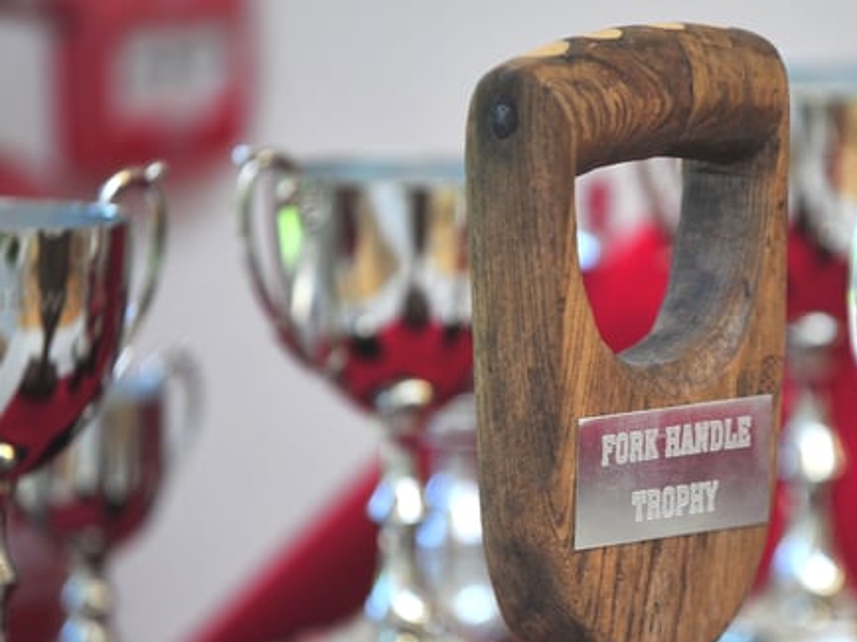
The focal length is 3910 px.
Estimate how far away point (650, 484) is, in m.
1.113
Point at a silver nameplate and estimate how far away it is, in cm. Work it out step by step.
Location: (674, 471)
Edge pixels: (577, 496), (773, 443)
Apparent span = sqrt((773 - 577)**2 + (496 - 443)**2) = 203 px
Actual span ~ 5.8 cm
Distance from the camera = focal length * actual span / apparent span = 3910 * 5.8 / 203 = 111.7 cm
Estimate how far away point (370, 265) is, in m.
1.396
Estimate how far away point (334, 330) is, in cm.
140.2
